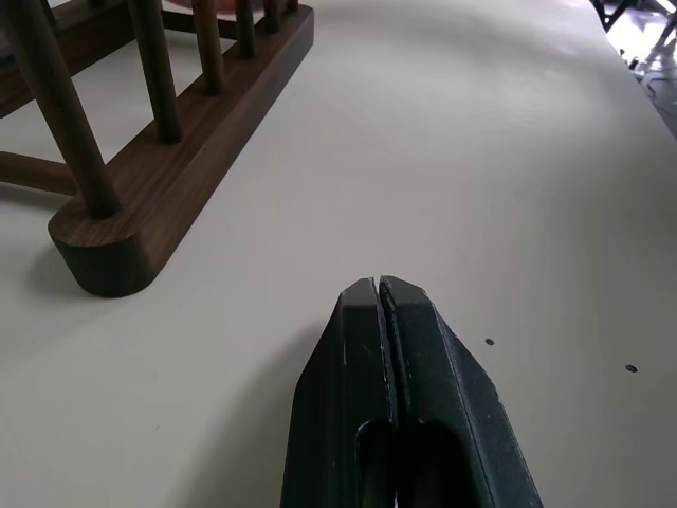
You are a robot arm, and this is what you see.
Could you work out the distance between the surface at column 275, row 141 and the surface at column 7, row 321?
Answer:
approx. 4.5 inches
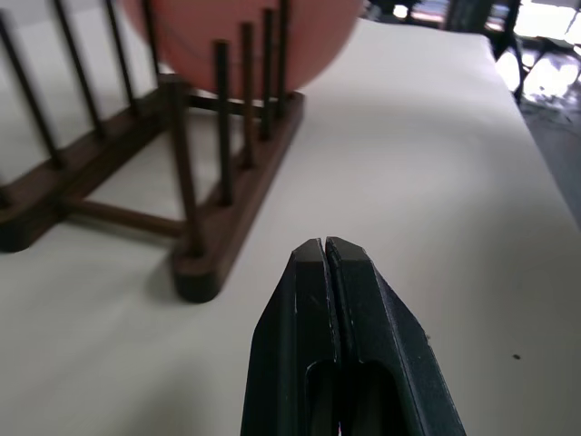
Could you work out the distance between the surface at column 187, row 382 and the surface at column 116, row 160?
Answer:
approx. 6.4 inches
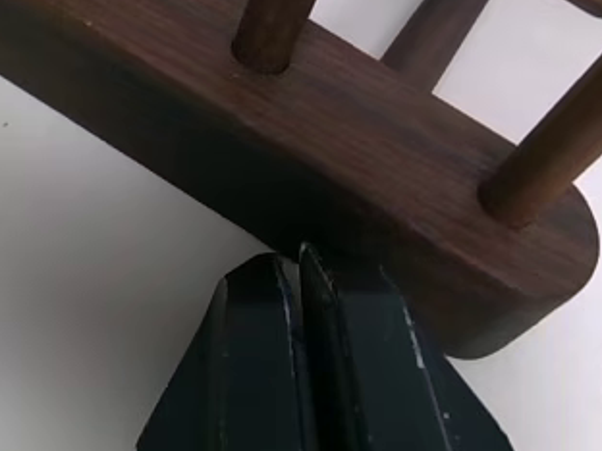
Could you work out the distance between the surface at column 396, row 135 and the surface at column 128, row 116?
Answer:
approx. 1.4 inches
